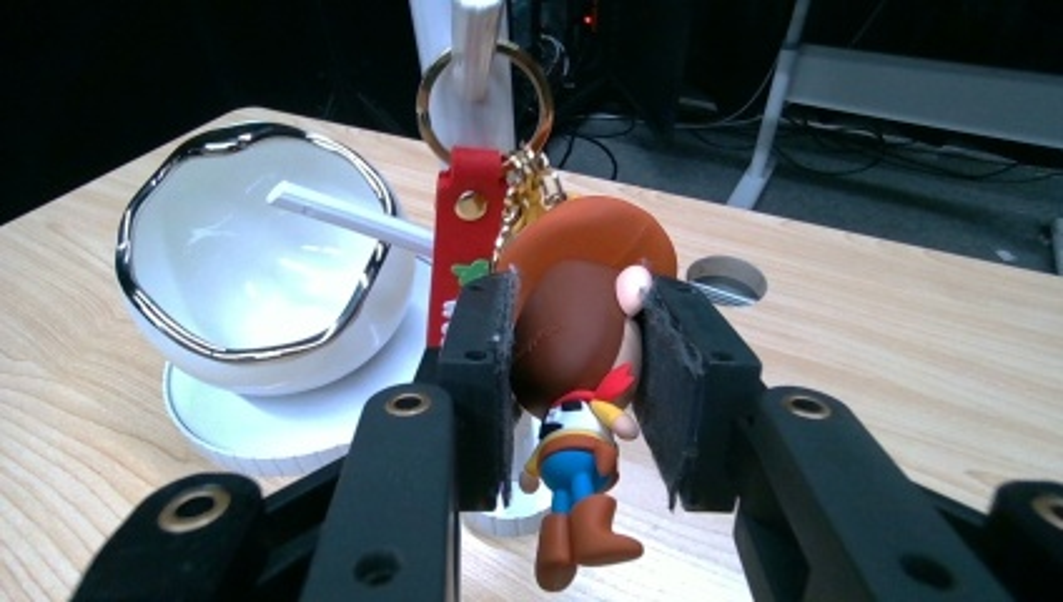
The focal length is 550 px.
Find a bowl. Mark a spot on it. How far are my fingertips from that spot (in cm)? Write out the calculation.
Where the fingertips would meet: at (573, 332), depth ≈ 11.2 cm
Bowl: at (267, 294), depth ≈ 30.5 cm
Forward = object depth - fingertip depth = 30.5 - 11.2 = 19.3 cm
Right of the fingertips ≈ -15.7 cm
Down from the fingertips ≈ -1.0 cm
Straight-line distance = √(forward² + right² + down²) = √(19.3² + (-15.7)² + (-1.0)²) = 24.9 cm
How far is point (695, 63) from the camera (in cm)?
186.4
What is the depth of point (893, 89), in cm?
127.7
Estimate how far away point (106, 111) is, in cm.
98.4
